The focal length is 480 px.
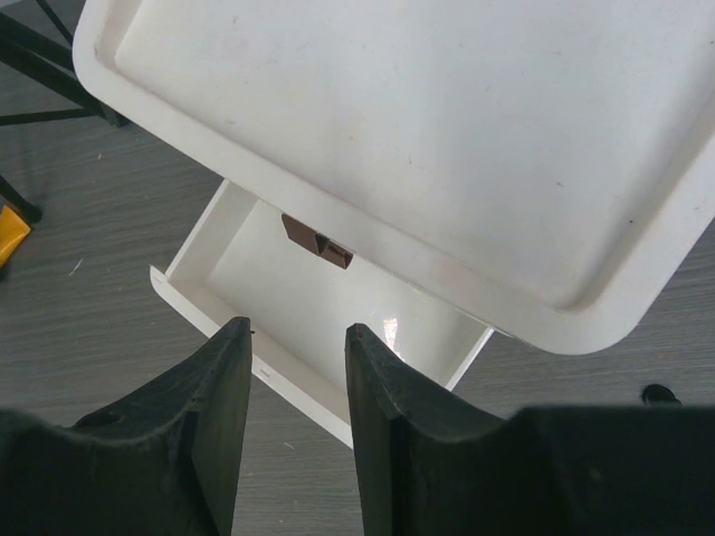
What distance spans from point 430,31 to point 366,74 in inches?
1.19

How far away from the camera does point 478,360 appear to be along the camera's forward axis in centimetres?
42.3

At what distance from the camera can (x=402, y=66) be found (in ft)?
0.669

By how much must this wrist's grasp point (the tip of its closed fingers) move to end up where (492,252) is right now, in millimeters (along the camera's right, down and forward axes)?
(71, -26, 47)

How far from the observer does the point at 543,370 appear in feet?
1.361

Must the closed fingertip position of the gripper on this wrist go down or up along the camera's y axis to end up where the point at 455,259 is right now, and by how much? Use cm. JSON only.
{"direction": "up", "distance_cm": 2.3}

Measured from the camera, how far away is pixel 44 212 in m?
0.504

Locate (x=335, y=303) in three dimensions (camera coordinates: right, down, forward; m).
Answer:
(-0.021, 0.032, 0.440)

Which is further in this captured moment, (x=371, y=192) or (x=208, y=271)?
(x=208, y=271)

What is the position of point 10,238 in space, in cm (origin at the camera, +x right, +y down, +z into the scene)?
(-38.6, -3.3, 49.7)

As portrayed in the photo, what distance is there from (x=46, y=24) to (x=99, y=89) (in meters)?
0.435

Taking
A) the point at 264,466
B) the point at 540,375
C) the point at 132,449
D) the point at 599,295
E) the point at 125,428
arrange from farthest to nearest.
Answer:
the point at 264,466 → the point at 540,375 → the point at 599,295 → the point at 125,428 → the point at 132,449

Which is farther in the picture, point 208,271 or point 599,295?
point 208,271

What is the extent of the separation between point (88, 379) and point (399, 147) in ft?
1.449

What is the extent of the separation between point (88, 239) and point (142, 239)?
0.067m

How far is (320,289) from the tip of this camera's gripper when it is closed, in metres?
0.295

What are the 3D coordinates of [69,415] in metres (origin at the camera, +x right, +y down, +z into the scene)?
(-0.306, 0.158, 0.481)

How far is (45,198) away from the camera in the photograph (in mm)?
505

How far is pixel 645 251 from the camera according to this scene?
171 mm

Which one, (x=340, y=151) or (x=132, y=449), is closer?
(x=132, y=449)

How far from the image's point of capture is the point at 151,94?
0.708 ft

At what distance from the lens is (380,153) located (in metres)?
0.204

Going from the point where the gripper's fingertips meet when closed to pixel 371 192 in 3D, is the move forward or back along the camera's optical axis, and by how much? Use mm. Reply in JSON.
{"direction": "forward", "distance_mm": 56}

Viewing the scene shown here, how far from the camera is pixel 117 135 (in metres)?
0.496

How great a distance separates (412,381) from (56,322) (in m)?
0.522

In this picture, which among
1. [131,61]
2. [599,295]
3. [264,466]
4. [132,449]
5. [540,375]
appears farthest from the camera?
[264,466]

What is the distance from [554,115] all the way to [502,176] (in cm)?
3.0
